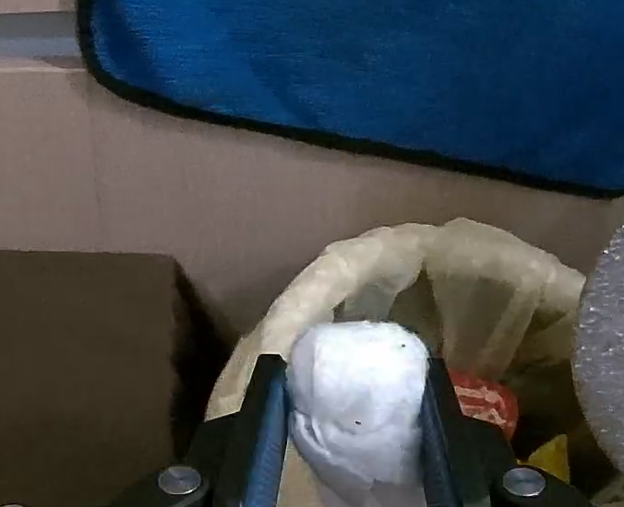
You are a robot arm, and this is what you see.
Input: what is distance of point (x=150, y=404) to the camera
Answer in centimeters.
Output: 25.3
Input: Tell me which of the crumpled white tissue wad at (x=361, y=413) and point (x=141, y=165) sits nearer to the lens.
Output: crumpled white tissue wad at (x=361, y=413)
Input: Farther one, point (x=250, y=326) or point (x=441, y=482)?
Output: point (x=250, y=326)
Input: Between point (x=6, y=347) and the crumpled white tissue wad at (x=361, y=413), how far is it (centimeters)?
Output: 22.6
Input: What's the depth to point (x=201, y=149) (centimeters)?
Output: 29.3
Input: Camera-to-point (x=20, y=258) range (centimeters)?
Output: 31.1
